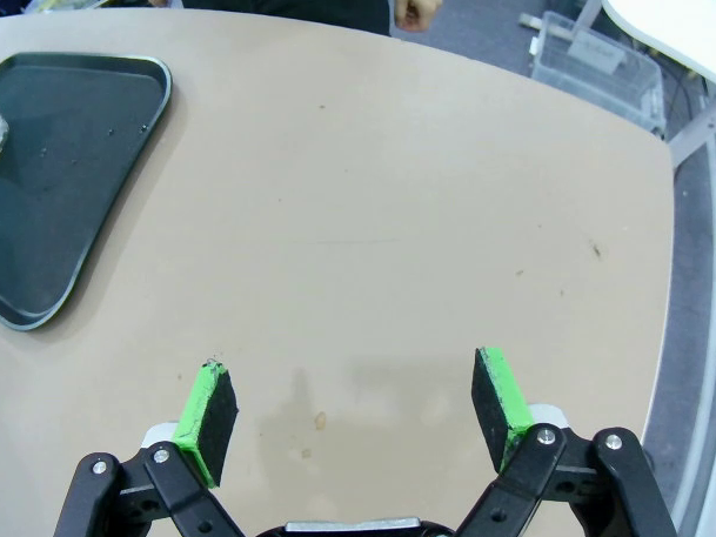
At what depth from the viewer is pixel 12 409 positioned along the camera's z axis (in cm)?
25.6

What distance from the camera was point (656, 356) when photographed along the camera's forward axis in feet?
0.877

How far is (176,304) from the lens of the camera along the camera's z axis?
0.281 metres

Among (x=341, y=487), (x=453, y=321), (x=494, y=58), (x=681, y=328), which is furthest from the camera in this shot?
(x=494, y=58)

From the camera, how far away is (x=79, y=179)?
1.015 feet

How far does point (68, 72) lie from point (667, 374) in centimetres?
164.9

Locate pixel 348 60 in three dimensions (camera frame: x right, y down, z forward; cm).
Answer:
(-0.9, -18.1, 34.0)

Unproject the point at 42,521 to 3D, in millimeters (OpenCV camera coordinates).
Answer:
(-256, 203, 230)

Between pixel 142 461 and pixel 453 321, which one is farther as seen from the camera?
pixel 453 321

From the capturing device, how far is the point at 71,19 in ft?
1.253

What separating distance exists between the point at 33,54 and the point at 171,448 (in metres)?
0.530

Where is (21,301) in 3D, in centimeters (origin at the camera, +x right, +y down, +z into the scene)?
(-28.4, 2.7, 27.9)

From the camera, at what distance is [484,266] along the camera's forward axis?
28.8 centimetres

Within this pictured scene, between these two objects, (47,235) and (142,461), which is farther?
(47,235)

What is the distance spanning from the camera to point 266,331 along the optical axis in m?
0.276

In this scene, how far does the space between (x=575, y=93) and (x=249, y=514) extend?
1.668 meters

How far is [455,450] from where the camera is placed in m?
0.253

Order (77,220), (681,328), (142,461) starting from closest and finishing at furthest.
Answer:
1. (142,461)
2. (77,220)
3. (681,328)

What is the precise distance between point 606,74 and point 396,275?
5.710 feet

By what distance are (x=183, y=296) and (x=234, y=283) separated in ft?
0.127

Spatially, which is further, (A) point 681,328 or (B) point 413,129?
(A) point 681,328

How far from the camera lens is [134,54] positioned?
0.353m
